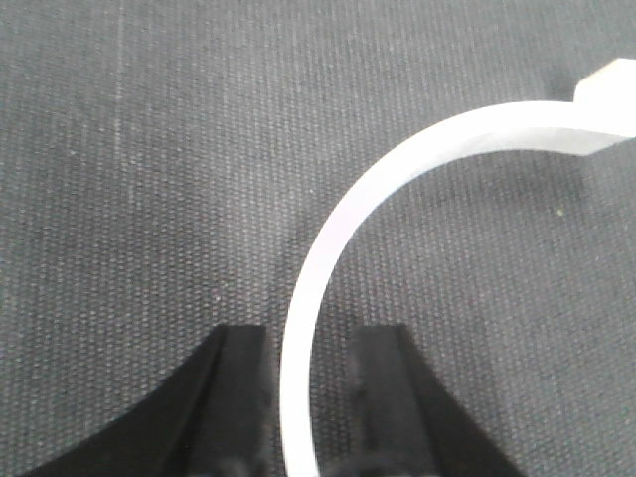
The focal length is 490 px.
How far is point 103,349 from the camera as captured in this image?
13.5 cm

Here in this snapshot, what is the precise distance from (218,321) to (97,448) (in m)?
0.071

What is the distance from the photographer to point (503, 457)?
70mm

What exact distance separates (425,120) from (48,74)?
11.9cm

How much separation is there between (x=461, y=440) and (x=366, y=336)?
0.030 meters

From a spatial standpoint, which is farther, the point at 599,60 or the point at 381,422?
the point at 599,60

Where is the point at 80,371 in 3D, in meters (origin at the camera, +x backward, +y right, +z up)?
(-0.133, -0.058, -0.041)

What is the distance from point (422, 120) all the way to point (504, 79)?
0.033m

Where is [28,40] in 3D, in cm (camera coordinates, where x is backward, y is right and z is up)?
(-15.8, -8.5, 5.5)

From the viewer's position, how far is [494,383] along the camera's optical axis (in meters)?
0.140

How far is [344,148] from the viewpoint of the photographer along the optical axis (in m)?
0.156

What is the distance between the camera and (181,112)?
0.509ft

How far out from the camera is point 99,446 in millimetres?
69

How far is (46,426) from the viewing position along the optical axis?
0.129 meters

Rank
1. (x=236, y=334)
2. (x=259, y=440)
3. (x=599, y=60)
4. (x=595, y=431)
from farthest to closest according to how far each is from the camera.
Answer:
1. (x=599, y=60)
2. (x=595, y=431)
3. (x=236, y=334)
4. (x=259, y=440)

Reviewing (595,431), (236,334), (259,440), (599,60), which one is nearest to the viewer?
(259,440)

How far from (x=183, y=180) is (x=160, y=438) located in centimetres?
9.2

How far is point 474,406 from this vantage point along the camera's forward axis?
0.137 metres

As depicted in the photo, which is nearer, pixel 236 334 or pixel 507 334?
pixel 236 334

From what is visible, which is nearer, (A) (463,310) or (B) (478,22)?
(A) (463,310)

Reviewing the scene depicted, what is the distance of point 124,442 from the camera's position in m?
0.069

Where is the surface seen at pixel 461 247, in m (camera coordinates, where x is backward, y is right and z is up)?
(-0.150, 0.048, -0.009)

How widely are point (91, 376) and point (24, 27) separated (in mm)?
110
